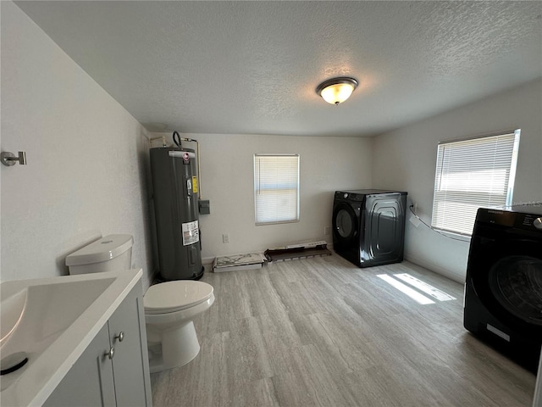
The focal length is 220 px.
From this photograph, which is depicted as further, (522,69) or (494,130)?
(494,130)

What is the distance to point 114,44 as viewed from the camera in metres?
1.10

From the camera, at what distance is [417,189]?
2855 mm

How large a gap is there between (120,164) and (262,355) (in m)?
1.90

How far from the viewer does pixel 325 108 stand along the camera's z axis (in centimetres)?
212

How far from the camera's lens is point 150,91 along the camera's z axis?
1640 mm

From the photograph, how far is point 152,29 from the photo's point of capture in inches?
39.4

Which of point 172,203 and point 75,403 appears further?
point 172,203

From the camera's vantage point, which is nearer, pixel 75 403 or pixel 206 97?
pixel 75 403

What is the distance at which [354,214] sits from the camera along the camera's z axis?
291 centimetres

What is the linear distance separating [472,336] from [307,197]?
2380 mm

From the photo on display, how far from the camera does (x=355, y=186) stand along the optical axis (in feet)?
12.2

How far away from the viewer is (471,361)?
4.70 ft

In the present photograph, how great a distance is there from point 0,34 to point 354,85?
1.80 meters

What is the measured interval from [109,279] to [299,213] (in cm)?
289

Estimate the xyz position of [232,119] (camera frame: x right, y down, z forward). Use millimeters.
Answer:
(-428, -936, 2391)

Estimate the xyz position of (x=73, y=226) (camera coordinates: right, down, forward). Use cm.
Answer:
(-107, 13, 116)

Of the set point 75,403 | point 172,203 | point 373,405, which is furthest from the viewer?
point 172,203

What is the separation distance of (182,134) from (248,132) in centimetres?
91

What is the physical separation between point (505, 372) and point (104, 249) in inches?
98.2

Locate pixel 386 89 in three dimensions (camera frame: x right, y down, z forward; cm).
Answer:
(94, -92, 174)

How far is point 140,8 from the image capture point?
889mm

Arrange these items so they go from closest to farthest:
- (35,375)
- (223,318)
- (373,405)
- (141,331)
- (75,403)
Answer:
(35,375), (75,403), (141,331), (373,405), (223,318)
